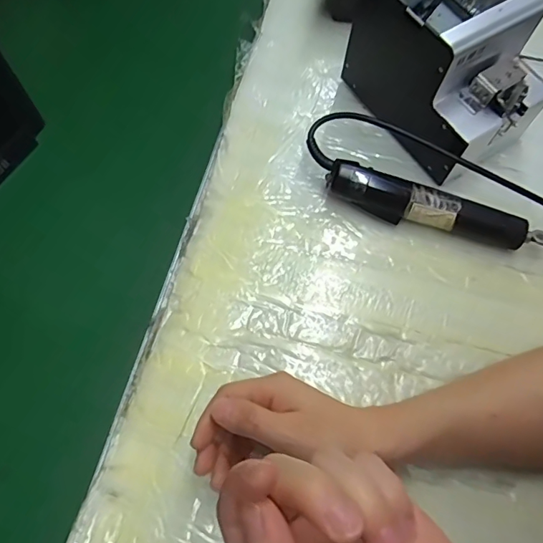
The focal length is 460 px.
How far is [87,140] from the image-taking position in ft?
2.839

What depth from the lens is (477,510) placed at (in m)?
0.383

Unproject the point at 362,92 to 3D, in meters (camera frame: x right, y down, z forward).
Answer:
(0.106, -0.208, 0.525)

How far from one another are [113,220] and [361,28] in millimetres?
613

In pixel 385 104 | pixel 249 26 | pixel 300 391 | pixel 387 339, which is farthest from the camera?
pixel 249 26

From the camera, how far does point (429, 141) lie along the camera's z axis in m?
0.445

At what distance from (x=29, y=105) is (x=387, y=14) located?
39.4 cm

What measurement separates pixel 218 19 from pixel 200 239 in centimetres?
53.7

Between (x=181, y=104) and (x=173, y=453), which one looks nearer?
(x=173, y=453)

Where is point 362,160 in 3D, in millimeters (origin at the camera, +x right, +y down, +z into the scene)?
(103, -125, 513)

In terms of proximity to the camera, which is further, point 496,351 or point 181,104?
point 181,104

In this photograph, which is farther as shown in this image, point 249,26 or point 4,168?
point 249,26

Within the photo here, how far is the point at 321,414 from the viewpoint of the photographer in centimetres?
33.3

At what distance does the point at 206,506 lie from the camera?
377 mm

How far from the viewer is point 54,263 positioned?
0.758 m

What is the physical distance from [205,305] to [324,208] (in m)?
0.161

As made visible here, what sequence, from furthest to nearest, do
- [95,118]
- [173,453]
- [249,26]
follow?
[95,118]
[249,26]
[173,453]

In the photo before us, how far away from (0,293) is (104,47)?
0.467m

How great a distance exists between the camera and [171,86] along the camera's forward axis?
87.1cm

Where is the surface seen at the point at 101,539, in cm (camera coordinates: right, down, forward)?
(-12.8, 20.2, 36.7)

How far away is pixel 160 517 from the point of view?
37.3 cm

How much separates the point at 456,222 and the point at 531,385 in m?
0.169

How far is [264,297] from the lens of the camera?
0.445 m
